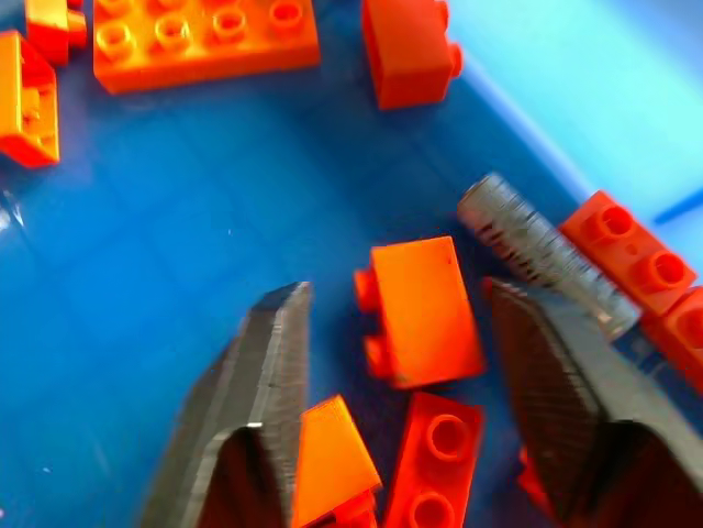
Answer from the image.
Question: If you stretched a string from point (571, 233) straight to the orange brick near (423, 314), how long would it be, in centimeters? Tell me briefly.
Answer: As the crow flies, point (571, 233) to the orange brick near (423, 314) is 5 cm.

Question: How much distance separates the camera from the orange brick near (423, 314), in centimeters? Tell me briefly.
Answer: Along the camera's viewing axis, the orange brick near (423, 314) is 10 cm out.

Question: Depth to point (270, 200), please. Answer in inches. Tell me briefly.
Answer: The distance between the lens and point (270, 200) is 5 in.

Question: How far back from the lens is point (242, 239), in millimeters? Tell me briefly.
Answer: In this image, the depth of point (242, 239) is roughly 116 mm.

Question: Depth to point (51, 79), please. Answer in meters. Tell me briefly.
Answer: Relative to the camera, point (51, 79) sits at a depth of 0.13 m.

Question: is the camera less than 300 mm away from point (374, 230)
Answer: yes

